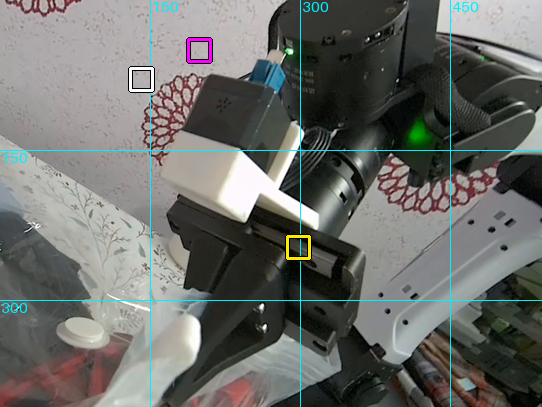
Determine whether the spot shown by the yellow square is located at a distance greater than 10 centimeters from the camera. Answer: yes
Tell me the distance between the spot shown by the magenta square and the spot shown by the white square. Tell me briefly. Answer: ~10 centimeters
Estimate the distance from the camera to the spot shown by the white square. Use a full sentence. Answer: The camera is 67 centimeters from the spot shown by the white square.
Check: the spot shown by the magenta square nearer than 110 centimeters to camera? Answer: yes
